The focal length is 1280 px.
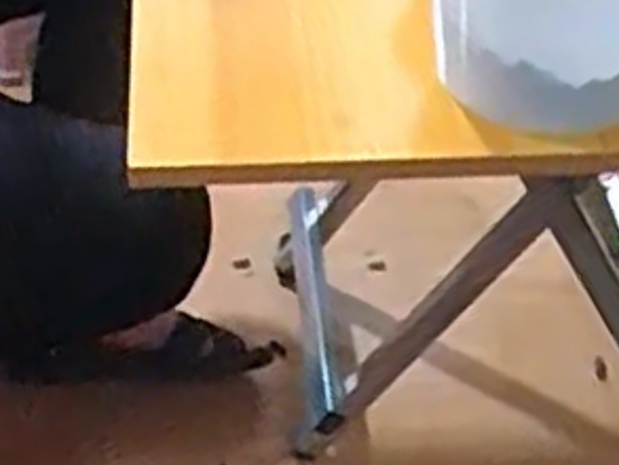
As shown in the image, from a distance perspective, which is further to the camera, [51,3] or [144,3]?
[51,3]

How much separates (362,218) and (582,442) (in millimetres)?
310

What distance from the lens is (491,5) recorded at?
67.5 centimetres

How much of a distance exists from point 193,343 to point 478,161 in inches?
21.87

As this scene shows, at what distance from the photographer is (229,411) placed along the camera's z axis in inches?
46.78

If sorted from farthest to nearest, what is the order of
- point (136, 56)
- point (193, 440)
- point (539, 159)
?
point (193, 440), point (136, 56), point (539, 159)

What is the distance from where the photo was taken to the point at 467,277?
1036mm

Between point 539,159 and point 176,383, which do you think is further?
point 176,383

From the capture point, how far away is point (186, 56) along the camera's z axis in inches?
31.16

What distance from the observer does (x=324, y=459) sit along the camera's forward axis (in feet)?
3.828

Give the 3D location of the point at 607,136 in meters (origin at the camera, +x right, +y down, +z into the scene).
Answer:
(0.159, -0.052, 0.692)

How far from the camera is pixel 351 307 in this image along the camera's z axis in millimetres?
1291

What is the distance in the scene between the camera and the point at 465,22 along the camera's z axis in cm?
69.2

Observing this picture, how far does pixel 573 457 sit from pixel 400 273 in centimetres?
28.6

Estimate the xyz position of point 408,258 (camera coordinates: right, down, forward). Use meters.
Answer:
(0.105, 0.028, 1.362)

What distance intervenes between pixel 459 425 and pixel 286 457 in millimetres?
164

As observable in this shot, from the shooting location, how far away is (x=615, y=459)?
1171 millimetres

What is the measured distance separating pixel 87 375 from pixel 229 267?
9.90 inches

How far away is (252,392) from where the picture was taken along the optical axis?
1.201 meters

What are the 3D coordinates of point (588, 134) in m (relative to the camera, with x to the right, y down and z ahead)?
(0.149, -0.053, 0.692)

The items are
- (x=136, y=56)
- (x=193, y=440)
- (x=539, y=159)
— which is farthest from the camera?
(x=193, y=440)

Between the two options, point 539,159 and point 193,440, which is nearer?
point 539,159

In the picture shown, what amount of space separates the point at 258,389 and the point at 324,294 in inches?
5.26
